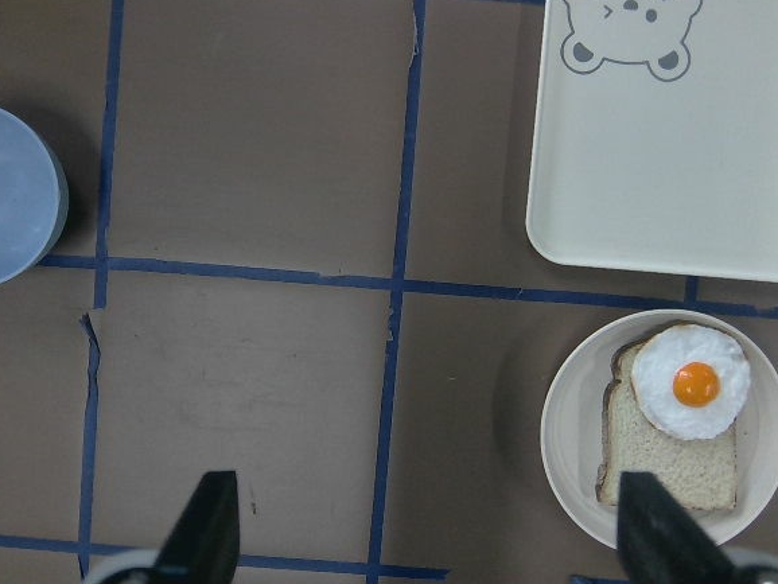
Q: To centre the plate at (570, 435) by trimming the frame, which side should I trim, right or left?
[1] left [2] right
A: [1] left
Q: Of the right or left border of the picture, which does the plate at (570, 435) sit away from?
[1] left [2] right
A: [1] left
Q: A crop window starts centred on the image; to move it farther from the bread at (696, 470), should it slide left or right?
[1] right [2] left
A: [2] left
